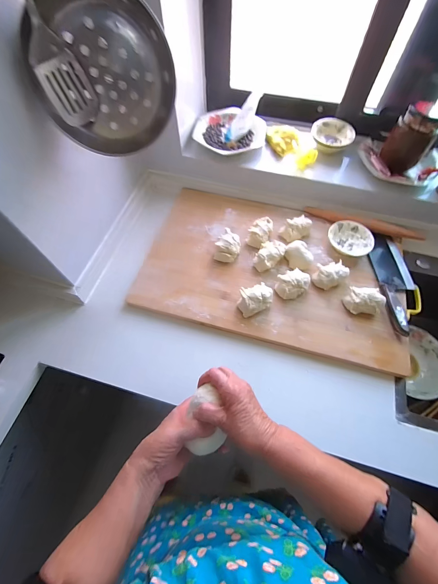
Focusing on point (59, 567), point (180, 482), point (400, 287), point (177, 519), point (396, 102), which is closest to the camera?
point (59, 567)

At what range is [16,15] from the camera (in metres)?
0.337

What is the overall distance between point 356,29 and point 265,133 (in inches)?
11.47

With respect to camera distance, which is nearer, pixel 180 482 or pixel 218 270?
pixel 218 270

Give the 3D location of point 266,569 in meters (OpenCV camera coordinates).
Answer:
(0.041, 0.244, 0.230)

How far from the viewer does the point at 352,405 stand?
1.887 ft

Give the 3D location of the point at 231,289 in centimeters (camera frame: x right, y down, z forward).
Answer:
(2.9, -0.7, 63.2)

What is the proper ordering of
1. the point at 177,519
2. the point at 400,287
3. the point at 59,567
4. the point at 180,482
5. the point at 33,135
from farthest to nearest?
the point at 180,482 > the point at 400,287 > the point at 177,519 > the point at 33,135 > the point at 59,567

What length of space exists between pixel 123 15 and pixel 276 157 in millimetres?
448

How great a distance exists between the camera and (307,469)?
0.299 m

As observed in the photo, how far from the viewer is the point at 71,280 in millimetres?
601

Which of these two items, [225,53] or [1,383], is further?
[225,53]

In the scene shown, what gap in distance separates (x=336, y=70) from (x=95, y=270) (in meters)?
0.830

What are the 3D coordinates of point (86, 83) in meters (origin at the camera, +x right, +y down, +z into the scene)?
(-0.221, -0.349, 0.437)

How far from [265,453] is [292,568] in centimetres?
9.8

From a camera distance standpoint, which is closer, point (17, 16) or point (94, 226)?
point (17, 16)

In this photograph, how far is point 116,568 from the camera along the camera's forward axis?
0.923 feet

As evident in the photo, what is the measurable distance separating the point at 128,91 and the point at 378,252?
0.802 m

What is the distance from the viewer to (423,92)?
2.164ft

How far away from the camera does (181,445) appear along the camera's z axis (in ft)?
1.166

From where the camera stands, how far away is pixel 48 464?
29.18 inches

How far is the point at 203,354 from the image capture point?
0.655 metres
